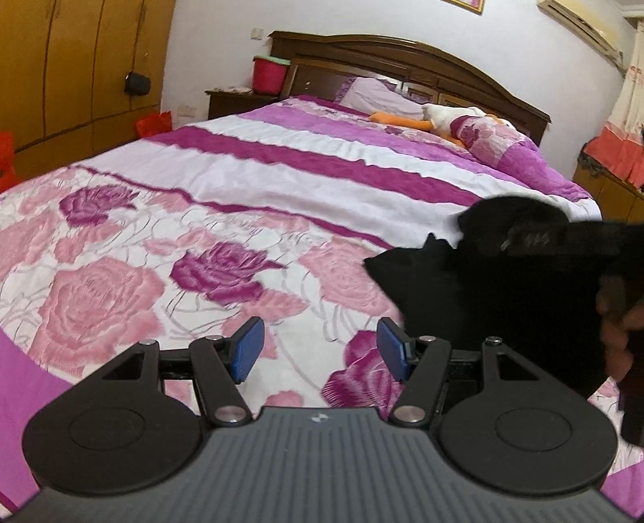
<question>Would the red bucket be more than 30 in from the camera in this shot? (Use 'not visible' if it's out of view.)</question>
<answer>yes</answer>
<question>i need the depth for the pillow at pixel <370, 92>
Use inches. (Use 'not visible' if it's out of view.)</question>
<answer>66 in</answer>
